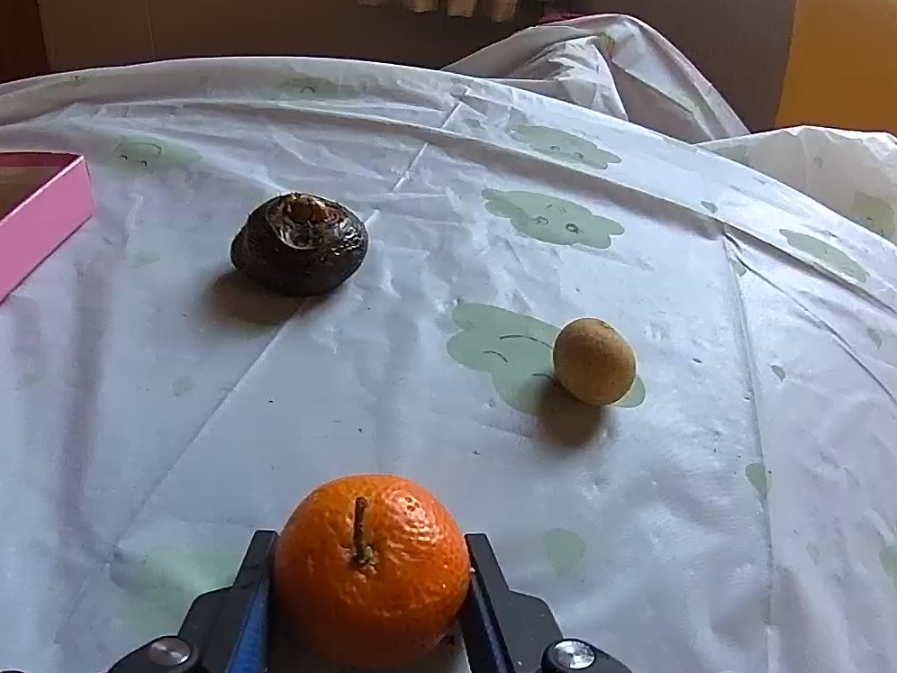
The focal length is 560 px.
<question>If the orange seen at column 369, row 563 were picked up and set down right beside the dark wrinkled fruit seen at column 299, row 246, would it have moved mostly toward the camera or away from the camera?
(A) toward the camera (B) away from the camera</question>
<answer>(B)</answer>
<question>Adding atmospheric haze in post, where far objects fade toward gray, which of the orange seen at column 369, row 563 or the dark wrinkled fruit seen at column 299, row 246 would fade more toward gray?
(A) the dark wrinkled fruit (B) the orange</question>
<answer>(A)</answer>
